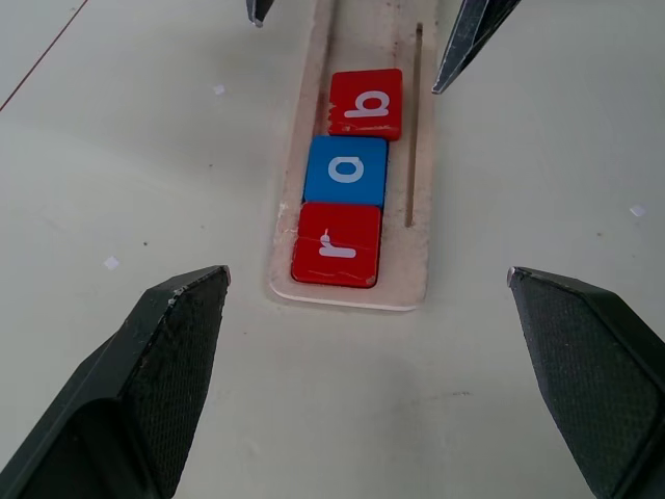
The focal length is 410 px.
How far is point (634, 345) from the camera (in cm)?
6.3
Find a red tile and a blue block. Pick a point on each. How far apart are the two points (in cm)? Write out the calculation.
Red tile: pixel (336, 252), depth ≈ 14.6 cm
Blue block: pixel (345, 165), depth ≈ 15.9 cm
Offset across the image ≈ 3.4 cm
Depth offset = 15.9 − 14.6 = 1.3 cm
Distance = √(offset across the image² + depth offset²) = √(3.4² + 1.3²) = 3.6 cm
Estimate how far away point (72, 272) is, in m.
0.163
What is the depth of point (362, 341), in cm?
14.5
